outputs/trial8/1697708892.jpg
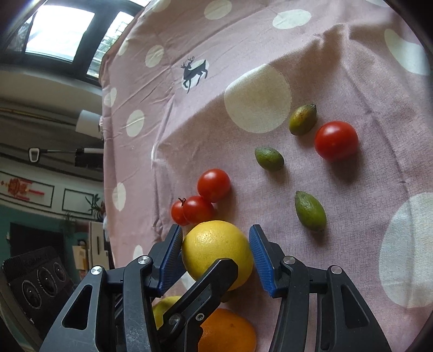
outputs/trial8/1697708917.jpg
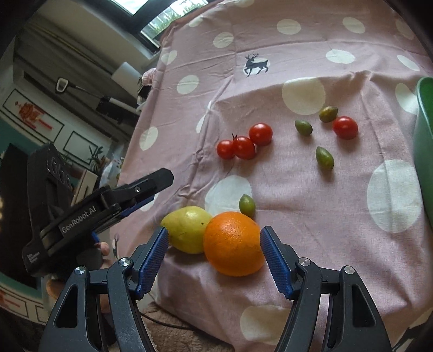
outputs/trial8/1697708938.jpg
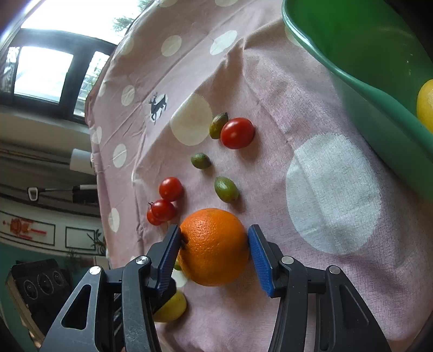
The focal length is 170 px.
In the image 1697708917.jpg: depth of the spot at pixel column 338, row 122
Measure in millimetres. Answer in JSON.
{"value_mm": 139}

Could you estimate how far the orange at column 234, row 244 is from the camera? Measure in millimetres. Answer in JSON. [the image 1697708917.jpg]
{"value_mm": 120}

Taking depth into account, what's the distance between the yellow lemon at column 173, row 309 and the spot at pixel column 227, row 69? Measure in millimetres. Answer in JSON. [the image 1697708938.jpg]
{"value_mm": 269}

